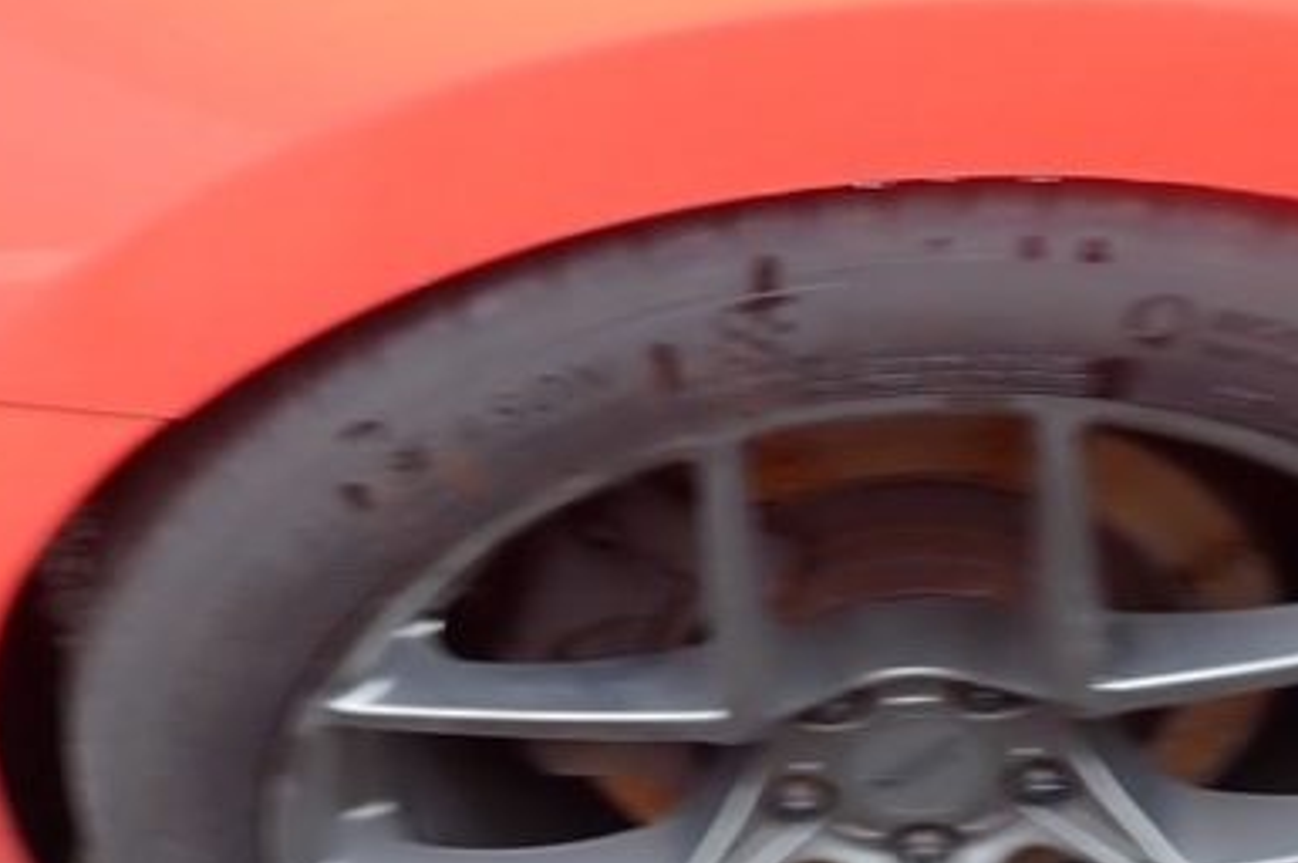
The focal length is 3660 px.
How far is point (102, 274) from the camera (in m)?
1.307
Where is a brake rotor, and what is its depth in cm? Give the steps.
Pixel: (881, 557)
Opposite edges: (504, 598), (1252, 537)
Apparent span = √((1252 - 504)² + (598 - 537)²) = 750 px
Real span ≈ 30.1 cm
Distance from the camera = focal length · real span / apparent span = 3660 · 30.1 / 750 = 146.9 cm
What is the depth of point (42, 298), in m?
1.316
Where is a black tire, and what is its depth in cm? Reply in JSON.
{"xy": [945, 335], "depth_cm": 132.9}
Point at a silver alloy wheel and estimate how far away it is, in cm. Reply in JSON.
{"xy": [955, 854], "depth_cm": 150.6}
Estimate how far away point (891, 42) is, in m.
1.254
